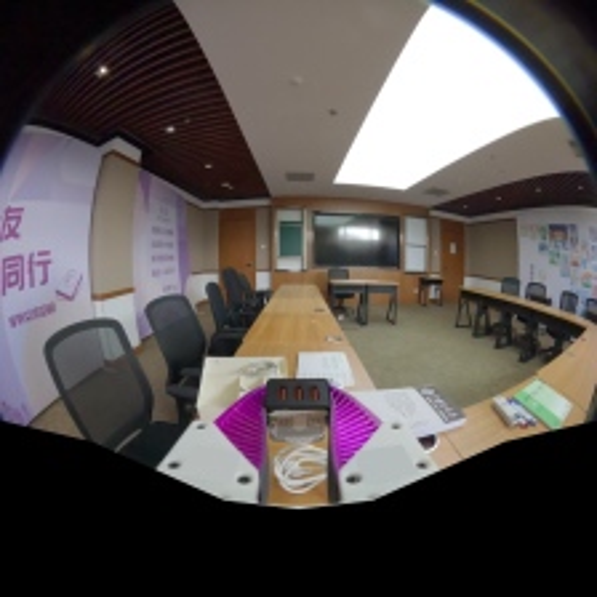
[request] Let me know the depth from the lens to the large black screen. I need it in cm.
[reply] The estimated depth of the large black screen from the camera is 538.3 centimetres.
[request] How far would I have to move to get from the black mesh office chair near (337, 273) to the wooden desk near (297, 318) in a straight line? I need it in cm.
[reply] From the black mesh office chair near (337, 273) to the wooden desk near (297, 318) it is 343.3 centimetres.
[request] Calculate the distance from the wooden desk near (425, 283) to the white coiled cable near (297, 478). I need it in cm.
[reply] As the crow flies, the wooden desk near (425, 283) to the white coiled cable near (297, 478) is 605.5 centimetres.
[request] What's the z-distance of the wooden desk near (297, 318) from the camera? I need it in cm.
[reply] The photo places the wooden desk near (297, 318) at a depth of 147.4 centimetres.
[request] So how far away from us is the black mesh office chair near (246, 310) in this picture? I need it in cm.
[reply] Along the camera's viewing axis, the black mesh office chair near (246, 310) is 233.5 centimetres out.
